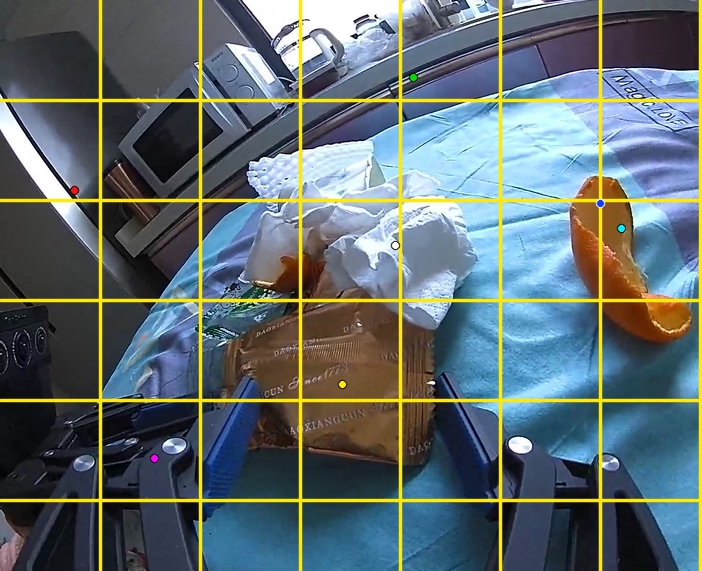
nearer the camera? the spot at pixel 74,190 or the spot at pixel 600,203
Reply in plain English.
Looking at the spot at pixel 74,190 and the spot at pixel 600,203, the camera sits closer to the spot at pixel 600,203.
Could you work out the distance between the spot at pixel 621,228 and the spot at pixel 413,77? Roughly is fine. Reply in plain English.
The distance separating the spot at pixel 621,228 and the spot at pixel 413,77 is roughly 58 cm.
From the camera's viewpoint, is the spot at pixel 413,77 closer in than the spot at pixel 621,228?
No
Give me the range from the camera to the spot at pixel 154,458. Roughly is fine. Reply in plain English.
The depth at the spot at pixel 154,458 is 7 cm.
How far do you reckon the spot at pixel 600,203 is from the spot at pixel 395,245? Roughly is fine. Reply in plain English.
The straight-line distance between the spot at pixel 600,203 and the spot at pixel 395,245 is 9 cm.
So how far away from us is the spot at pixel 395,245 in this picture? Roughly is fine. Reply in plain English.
The camera sees the spot at pixel 395,245 at a depth of 13 cm.
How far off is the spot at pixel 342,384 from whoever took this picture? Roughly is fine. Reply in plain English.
By my estimate, the spot at pixel 342,384 is 12 cm from the camera.
